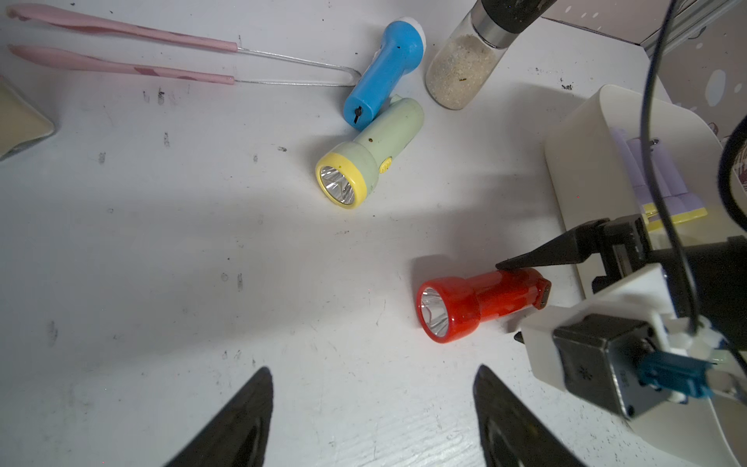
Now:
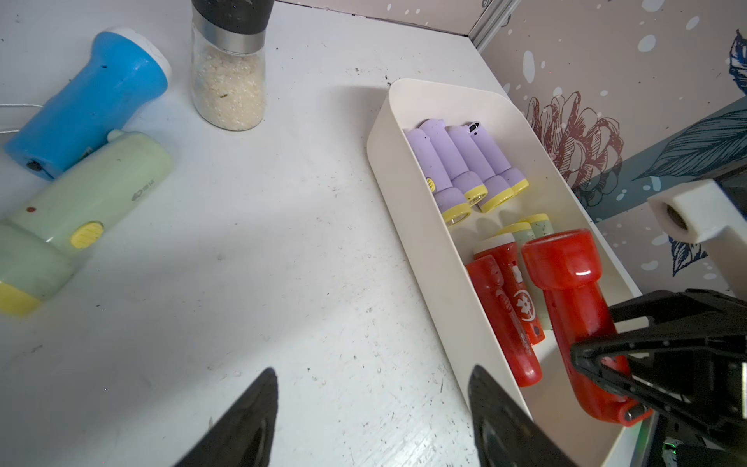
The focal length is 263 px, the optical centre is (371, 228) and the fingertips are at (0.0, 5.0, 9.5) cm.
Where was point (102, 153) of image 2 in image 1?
[396, 110]
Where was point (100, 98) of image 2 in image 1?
[393, 70]
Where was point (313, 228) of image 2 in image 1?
[499, 202]
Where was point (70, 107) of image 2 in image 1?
[379, 74]
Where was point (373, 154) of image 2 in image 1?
[552, 151]
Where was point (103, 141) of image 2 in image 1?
[389, 102]
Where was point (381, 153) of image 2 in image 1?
[567, 152]
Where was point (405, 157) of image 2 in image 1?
[612, 161]
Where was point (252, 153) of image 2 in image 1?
[459, 129]
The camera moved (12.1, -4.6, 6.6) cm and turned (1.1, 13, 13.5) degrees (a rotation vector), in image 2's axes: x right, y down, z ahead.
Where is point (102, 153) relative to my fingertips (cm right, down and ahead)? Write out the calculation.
In image 1: (396, 110)
Lens distortion: small
With the camera's turn undone = (396, 110) rotated by (-1.1, -13, -13.5) degrees = (309, 119)
Disparity in x = 309 - 102 = 207 px
Pixels from centre = 309 - 371 = -62 px
Depth = (focal length * move right - pixels from centre * move ahead) / disparity = (263 * 12.1 - (-62) * 6.6) / 207 = (3182.3 - (-409.2)) / 207 = 3591.5 / 207 = 17.4 cm
Right of the camera: about -18.0 cm
Down from the camera: about -4.6 cm
Offset = (right, down, depth) - fingertips = (-18.0, -4.6, 17.4) - (0.0, 5.0, 9.5) = (-18.0, -9.6, 7.9) cm
Is that point where the fingertips would close? no
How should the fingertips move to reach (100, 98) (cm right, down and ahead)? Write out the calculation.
In image 1: (393, 70)
Lens distortion: small
With the camera's turn undone = (393, 70) rotated by (-1.1, -13, -13.5) degrees = (296, 80)
Disparity in x = 296 - 100 = 196 px
Pixels from centre = 296 - 371 = -75 px
Depth = (focal length * move right - pixels from centre * move ahead) / disparity = (263 * 12.1 - (-75) * 6.6) / 196 = (3182.3 - (-495)) / 196 = 3677.3 / 196 = 18.8 cm
Right of the camera: about -19.5 cm
Down from the camera: about -8.7 cm
Offset = (right, down, depth) - fingertips = (-19.5, -8.7, 18.8) - (0.0, 5.0, 9.5) = (-19.5, -13.7, 9.3) cm
Is that point where the fingertips would close? no
